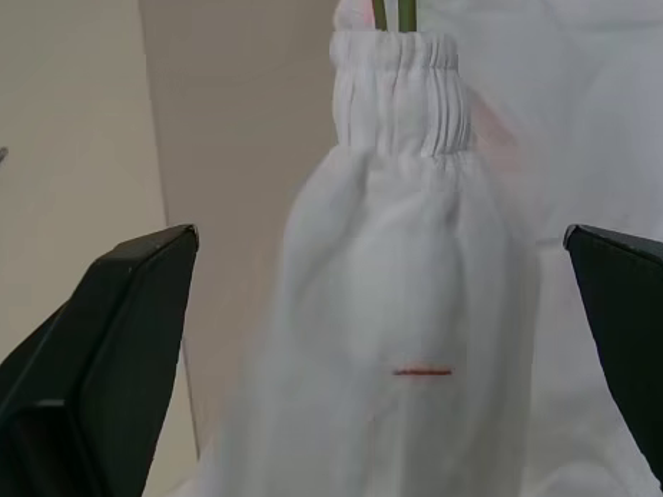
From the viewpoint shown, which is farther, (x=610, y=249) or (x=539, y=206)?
(x=539, y=206)

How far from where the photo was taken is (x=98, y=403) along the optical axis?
0.209ft

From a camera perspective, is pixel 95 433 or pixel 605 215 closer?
pixel 95 433

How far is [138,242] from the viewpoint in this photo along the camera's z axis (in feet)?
0.30

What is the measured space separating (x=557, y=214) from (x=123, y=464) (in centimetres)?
22.5

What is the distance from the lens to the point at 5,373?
0.06 m

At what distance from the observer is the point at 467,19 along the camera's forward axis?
305mm

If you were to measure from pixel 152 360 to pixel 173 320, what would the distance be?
0.01 m

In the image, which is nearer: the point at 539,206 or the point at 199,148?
the point at 539,206

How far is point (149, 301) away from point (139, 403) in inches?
0.52

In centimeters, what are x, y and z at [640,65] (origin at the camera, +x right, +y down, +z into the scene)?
(14.3, -8.5, 25.7)

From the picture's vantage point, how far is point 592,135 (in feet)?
0.84

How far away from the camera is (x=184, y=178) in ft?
1.24

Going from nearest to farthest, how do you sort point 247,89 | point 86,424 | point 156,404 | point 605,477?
point 86,424 → point 156,404 → point 605,477 → point 247,89

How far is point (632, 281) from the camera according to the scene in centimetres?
8.5

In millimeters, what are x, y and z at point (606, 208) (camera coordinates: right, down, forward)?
(119, -18, 245)

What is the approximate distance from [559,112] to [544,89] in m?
0.01

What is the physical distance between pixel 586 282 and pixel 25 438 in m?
0.09

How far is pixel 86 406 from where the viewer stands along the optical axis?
0.201 feet

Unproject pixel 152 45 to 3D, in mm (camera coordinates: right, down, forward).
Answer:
(-144, -164, 447)

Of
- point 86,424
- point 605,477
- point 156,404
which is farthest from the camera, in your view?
point 605,477

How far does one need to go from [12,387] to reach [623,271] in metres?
0.08

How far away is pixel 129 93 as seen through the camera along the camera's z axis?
43.9 cm
